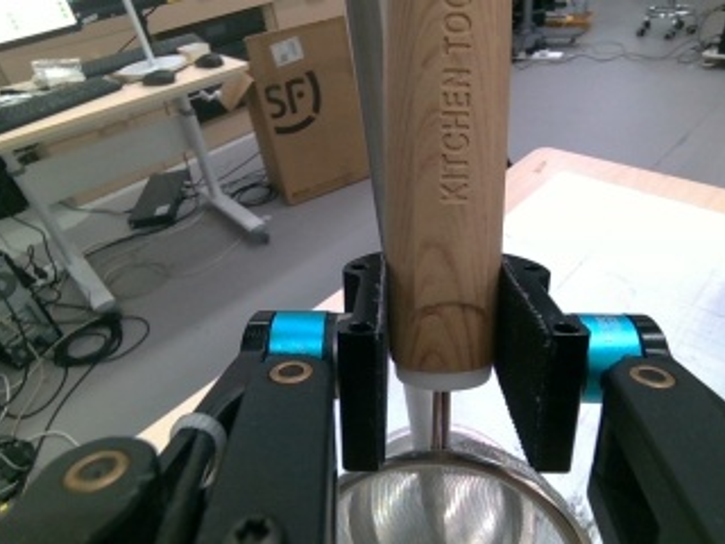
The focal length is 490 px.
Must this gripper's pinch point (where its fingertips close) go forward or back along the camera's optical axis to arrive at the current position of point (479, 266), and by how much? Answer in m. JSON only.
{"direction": "back", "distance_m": 0.023}

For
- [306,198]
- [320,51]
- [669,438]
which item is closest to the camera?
[669,438]

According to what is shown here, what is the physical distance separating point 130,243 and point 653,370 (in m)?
2.18

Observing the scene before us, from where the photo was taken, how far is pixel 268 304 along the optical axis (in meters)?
1.61

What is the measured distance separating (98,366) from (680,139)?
246.7 centimetres

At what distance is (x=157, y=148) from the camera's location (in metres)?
1.84

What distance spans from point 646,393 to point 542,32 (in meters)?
4.10

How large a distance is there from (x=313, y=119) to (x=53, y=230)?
3.228ft

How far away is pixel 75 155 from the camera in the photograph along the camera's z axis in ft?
5.53

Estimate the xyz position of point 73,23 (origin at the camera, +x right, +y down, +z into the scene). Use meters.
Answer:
(-0.888, -0.766, 1.569)

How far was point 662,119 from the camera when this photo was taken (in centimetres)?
230.8

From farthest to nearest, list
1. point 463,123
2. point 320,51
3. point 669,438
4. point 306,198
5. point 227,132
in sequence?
1. point 227,132
2. point 306,198
3. point 320,51
4. point 463,123
5. point 669,438

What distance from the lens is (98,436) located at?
51.34 inches

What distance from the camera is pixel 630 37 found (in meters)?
3.39

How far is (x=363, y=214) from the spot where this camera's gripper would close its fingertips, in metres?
1.87

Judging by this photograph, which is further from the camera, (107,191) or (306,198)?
(107,191)

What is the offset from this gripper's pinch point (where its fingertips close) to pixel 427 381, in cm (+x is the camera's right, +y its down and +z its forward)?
(-0.5, 1.4, -1.8)

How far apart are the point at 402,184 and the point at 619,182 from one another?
29.07 inches

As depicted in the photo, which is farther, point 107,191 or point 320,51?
point 107,191

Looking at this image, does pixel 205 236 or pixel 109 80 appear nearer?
pixel 109 80

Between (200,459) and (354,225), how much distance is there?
6.074 ft

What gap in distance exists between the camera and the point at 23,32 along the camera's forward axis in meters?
1.47

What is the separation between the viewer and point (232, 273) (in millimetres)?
1772

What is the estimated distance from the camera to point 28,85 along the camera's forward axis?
1.63 metres

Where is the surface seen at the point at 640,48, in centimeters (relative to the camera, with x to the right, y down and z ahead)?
(186.6, -150.0, 316.5)

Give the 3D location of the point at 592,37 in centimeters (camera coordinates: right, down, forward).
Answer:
(169.5, -172.7, 349.5)

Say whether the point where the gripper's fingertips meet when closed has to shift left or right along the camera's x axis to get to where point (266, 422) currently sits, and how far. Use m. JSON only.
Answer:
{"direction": "left", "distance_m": 0.028}
